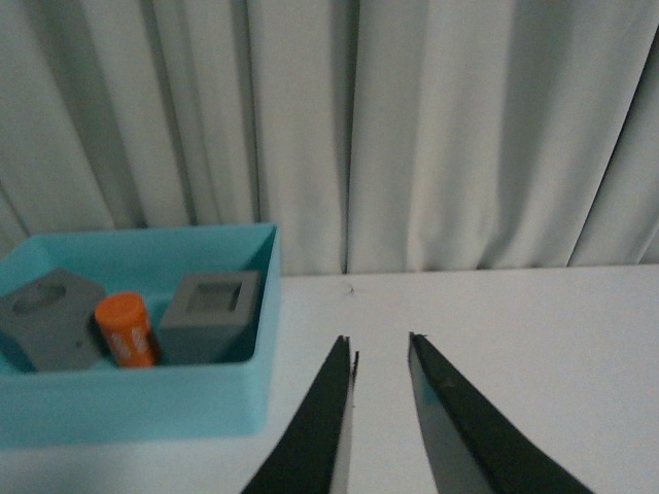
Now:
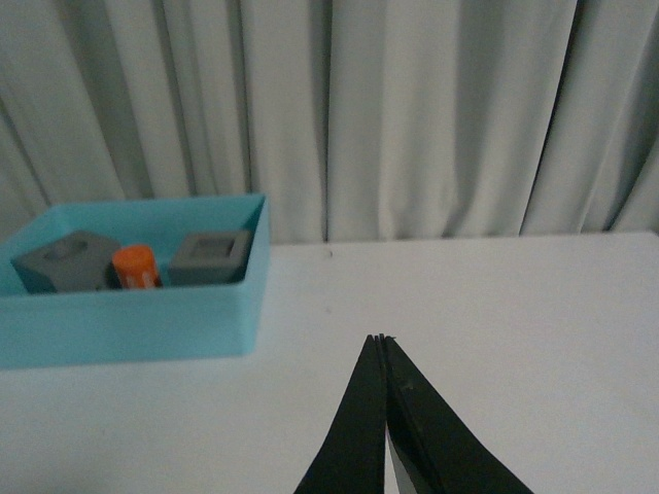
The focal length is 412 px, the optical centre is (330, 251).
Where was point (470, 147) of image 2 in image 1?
[518, 168]
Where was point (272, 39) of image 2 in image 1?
[286, 42]
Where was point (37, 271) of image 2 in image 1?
[1, 329]
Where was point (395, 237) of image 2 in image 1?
[425, 268]
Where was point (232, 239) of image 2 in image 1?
[237, 284]
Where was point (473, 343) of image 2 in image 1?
[532, 416]
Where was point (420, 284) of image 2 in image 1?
[459, 331]
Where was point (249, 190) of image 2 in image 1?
[257, 216]
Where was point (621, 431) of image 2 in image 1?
out of view
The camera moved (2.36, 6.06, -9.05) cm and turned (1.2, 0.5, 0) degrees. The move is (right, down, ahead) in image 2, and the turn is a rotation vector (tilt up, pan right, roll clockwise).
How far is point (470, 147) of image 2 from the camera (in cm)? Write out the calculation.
Match in image 1: (518, 168)
Lens distortion: small
With the camera's turn undone = (518, 168) rotated by (-1.2, -0.5, 0) degrees = (513, 177)
Shift in x = 513 - 470 = 43 px
Pixels from centre = 513 - 330 = 183 px
Depth = (focal length * move right - pixels from centre * move ahead) / shift = (412 * 2.36 - 183 * (-9.05)) / 43 = (972.32 - (-1656.15)) / 43 = 2628.47 / 43 = 61.1 cm
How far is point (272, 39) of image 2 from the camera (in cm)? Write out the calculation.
Match in image 1: (286, 42)
Lens distortion: small
With the camera's turn undone = (286, 42) rotated by (-1.2, -0.5, 0) degrees = (283, 53)
Shift in y = 53 - 39 = 14 px
Pixels from centre = 53 - 251 = -198 px
Depth = (focal length * move down - pixels from centre * move ahead) / shift = (412 * 6.06 - (-198) * (-9.05)) / 14 = (2496.72 - 1791.9) / 14 = 704.82 / 14 = 50.3 cm
